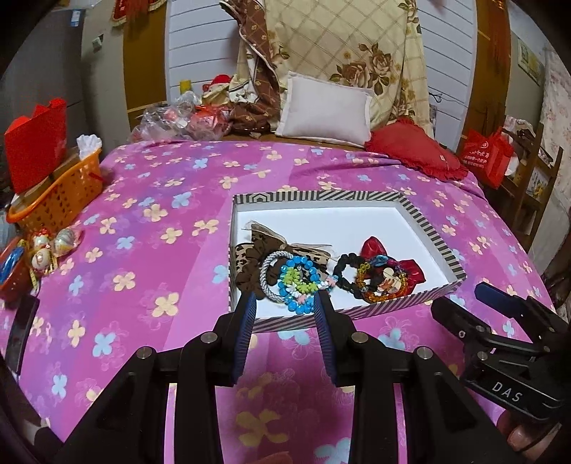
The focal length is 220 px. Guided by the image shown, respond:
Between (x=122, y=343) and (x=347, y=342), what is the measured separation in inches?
10.04

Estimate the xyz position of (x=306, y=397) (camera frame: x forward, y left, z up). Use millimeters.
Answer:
(170, -20, -150)

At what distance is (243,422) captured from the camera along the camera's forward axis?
0.482 ft

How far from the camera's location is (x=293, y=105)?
0.826 meters

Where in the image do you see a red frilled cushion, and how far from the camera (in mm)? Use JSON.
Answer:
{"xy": [417, 150], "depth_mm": 632}

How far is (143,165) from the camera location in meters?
0.529

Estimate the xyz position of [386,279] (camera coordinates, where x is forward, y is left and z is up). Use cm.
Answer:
(26.2, -13.1, -5.2)

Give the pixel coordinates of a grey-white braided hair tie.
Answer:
(263,275)

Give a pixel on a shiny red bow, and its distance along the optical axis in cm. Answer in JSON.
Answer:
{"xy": [410, 271], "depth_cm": 27.7}

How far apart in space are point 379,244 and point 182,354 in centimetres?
29.4

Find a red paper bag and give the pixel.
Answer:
(36, 143)

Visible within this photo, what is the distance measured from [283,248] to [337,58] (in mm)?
982

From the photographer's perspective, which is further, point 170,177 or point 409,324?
point 170,177

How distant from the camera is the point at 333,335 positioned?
82mm

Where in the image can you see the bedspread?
(150, 200)

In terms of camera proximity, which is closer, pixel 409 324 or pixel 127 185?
pixel 409 324

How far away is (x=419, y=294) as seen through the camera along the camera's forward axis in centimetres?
22.2

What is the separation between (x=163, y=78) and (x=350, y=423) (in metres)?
1.492

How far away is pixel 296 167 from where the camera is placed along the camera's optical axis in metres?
0.483

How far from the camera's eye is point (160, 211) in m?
0.359

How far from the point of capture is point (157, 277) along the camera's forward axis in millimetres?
263

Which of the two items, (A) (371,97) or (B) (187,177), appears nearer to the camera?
(B) (187,177)
